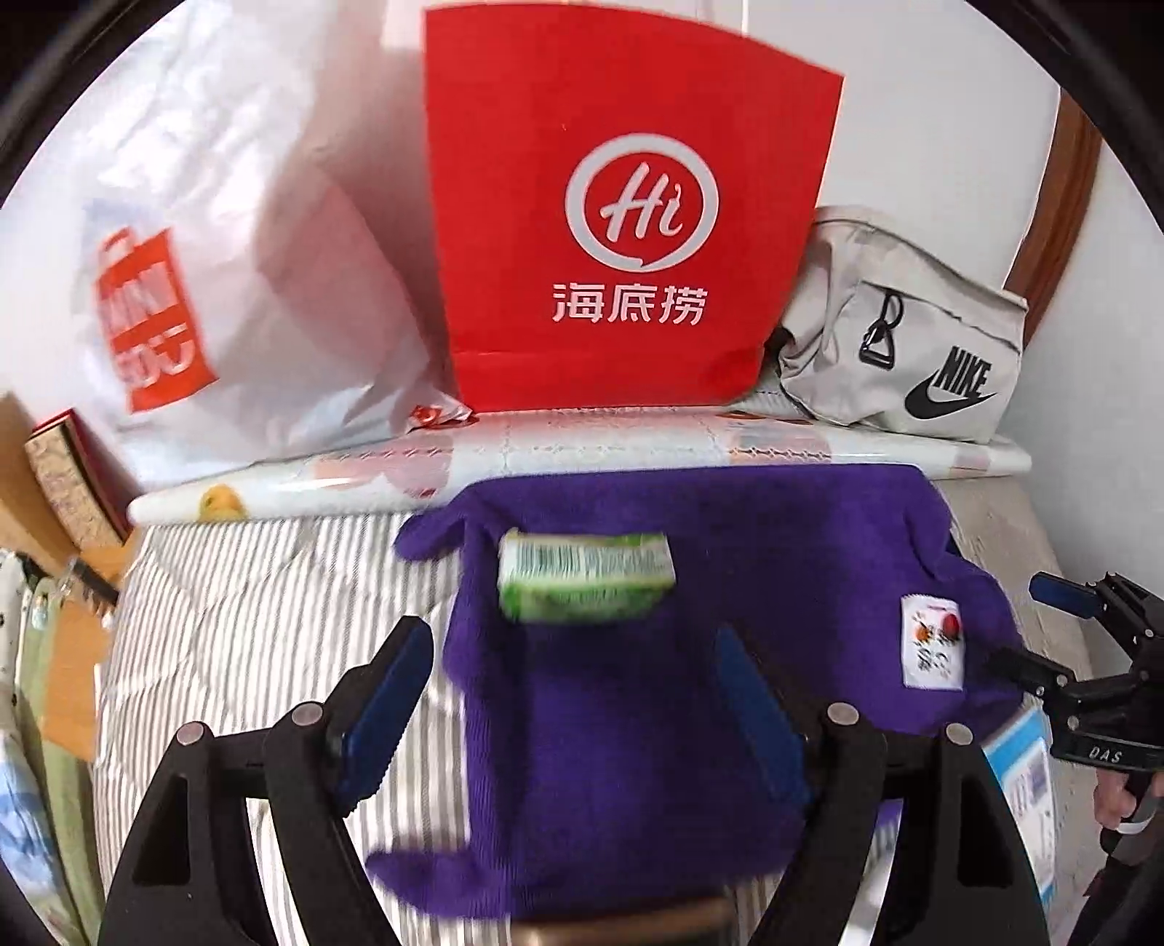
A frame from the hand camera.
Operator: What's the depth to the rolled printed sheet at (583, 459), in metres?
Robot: 0.246
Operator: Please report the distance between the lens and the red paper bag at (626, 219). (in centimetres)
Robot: 20.5
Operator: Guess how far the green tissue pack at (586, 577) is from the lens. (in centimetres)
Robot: 18.3
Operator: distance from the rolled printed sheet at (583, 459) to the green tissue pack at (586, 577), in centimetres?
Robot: 8.3
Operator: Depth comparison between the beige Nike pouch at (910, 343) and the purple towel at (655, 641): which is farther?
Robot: beige Nike pouch
